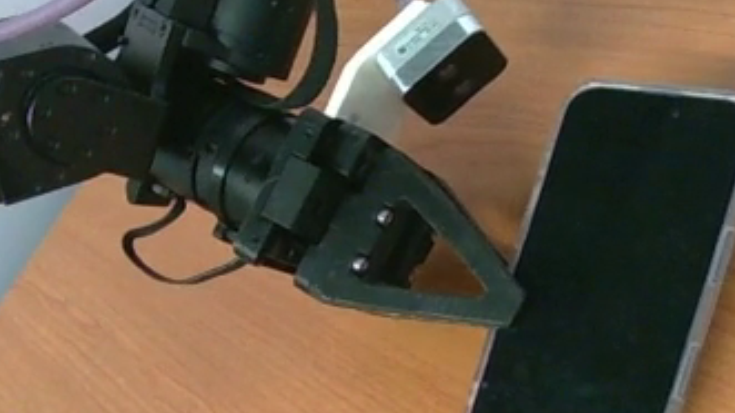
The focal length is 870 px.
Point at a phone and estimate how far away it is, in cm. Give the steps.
Location: (636, 209)
Edge pixels: (519, 252), (709, 312)
Size in pixels = sqrt((709 - 519)^2 + (312 - 252)^2) = 199 px
Actual size: about 7.5 cm
Distance from the camera = focal length * actual size / size in pixels = 870 * 7.5 / 199 = 32.8 cm
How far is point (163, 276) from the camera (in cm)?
55.8
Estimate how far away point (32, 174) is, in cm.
34.8
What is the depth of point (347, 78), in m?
0.347
